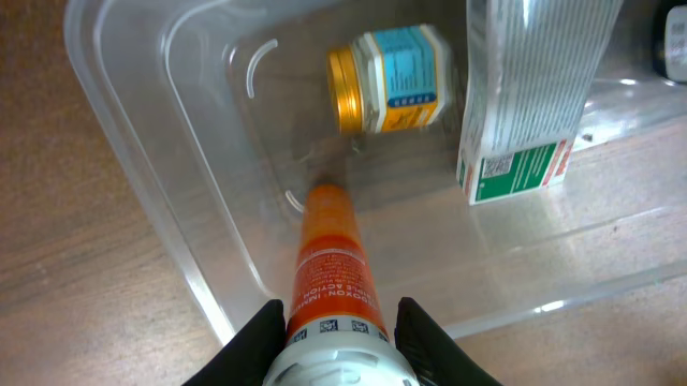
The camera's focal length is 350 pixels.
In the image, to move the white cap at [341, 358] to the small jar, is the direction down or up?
Up.

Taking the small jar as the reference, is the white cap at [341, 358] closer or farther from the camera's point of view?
Closer.

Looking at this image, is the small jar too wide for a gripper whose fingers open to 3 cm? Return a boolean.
True

